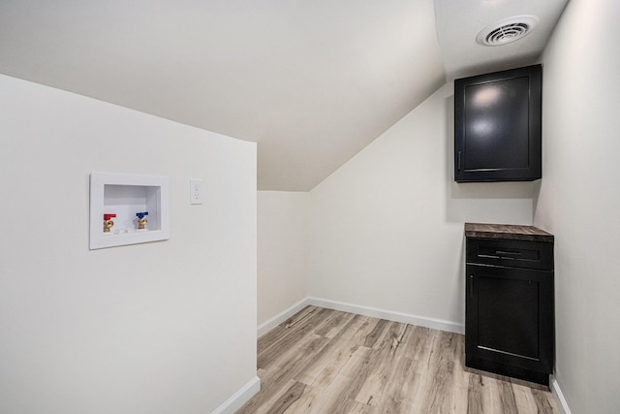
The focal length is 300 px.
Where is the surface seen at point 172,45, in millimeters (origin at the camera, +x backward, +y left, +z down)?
(-1039, 470, -554)

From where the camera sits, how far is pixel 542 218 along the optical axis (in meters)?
2.13

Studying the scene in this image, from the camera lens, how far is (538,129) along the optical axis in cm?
205

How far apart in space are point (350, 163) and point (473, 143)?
116cm

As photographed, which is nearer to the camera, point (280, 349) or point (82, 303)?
point (82, 303)

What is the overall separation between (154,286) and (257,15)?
114 centimetres

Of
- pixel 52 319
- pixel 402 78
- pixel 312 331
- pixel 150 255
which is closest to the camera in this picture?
pixel 52 319

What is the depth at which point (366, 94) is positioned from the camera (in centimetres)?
211

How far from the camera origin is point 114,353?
112 centimetres

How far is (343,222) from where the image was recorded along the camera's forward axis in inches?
125

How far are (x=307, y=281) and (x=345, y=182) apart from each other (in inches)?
46.5

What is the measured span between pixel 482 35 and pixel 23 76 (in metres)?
2.19

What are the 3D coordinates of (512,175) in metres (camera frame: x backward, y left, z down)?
(-2.15, -1.44, -0.23)

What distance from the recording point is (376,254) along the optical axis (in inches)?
119

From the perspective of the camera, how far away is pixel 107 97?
3.51 ft

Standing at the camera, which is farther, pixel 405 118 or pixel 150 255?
pixel 405 118

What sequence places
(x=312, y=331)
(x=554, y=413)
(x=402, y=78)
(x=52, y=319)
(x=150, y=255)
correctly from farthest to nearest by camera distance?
1. (x=312, y=331)
2. (x=402, y=78)
3. (x=554, y=413)
4. (x=150, y=255)
5. (x=52, y=319)

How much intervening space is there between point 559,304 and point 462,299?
3.11 feet

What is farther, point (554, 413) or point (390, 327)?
point (390, 327)

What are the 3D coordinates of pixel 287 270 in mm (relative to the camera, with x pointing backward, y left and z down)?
(-3004, 225, 633)

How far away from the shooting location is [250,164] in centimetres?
178

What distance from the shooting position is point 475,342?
2049 millimetres

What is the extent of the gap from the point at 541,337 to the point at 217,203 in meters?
2.08
